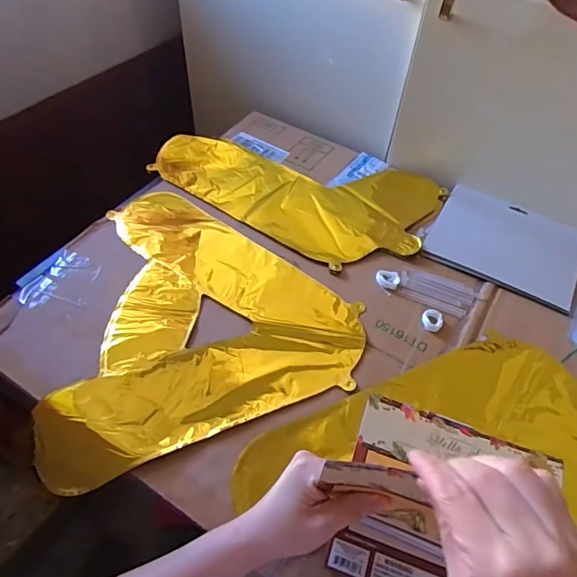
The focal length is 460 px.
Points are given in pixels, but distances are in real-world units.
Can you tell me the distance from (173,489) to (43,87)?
3.019 ft

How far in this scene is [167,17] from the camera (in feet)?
3.613

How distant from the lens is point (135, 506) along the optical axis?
3.341 ft

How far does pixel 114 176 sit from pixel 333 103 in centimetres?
57.0

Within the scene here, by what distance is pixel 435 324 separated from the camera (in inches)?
21.94

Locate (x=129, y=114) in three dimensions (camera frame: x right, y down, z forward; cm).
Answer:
(-38.2, -41.9, 111.4)

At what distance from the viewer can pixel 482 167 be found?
2.244 feet

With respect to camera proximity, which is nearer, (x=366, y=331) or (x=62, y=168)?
(x=366, y=331)

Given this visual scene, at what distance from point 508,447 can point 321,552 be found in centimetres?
21.2

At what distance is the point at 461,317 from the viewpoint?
569 mm

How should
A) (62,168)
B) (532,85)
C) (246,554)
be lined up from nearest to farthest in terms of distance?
(246,554) → (532,85) → (62,168)

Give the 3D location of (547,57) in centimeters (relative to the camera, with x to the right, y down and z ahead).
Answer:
(31.0, -27.6, 55.5)

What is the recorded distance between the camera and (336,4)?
89.1 centimetres

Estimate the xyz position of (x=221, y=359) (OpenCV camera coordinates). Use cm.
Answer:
(-7.5, 8.0, 51.9)

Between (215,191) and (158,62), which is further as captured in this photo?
(158,62)

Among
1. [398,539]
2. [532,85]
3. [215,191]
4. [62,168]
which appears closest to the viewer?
[398,539]

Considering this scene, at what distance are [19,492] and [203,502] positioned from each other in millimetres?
649

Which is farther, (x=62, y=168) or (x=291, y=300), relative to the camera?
(x=62, y=168)

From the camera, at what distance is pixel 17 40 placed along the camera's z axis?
33.97 inches

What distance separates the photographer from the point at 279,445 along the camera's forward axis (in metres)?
0.460

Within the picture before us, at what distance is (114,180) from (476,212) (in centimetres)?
87.8

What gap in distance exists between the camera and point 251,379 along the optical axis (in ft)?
1.665

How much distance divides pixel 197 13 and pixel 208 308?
667 mm
